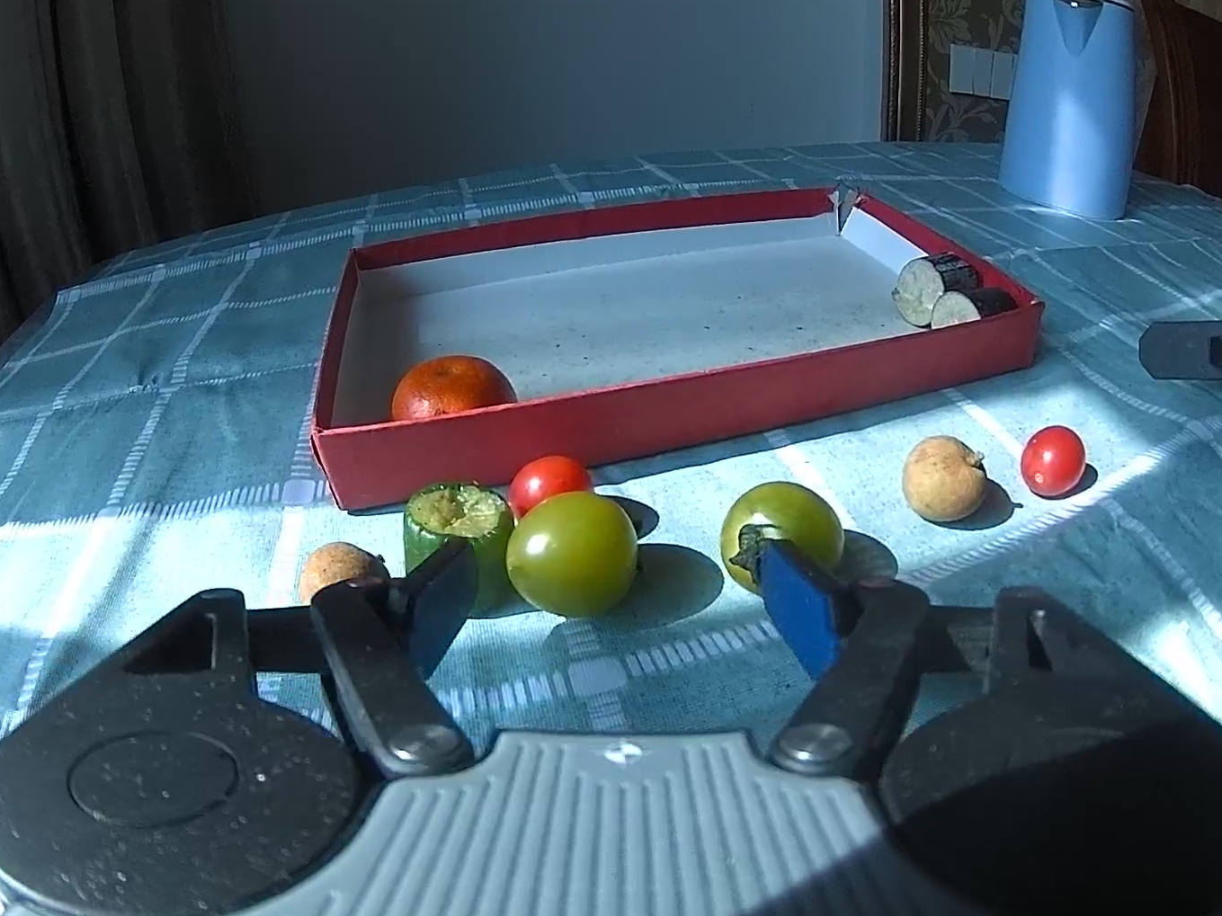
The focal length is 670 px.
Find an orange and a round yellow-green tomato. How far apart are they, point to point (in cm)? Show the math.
Orange: at (441, 386), depth: about 22.3 cm
Round yellow-green tomato: at (572, 556), depth: about 16.8 cm
Gap in the image plane: about 6.5 cm
Depth gap = 22.3 - 16.8 = 5.5 cm
Total distance = sqrt(gap in the image plane^2 + depth gap^2) = sqrt(6.5^2 + 5.5^2) = 8.5 cm
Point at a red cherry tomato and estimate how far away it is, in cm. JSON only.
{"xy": [1051, 463], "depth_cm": 20.2}
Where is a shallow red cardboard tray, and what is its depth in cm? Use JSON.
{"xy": [641, 330], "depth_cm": 32.6}
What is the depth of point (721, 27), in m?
1.077
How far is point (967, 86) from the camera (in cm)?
100.9
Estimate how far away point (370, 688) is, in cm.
7.0
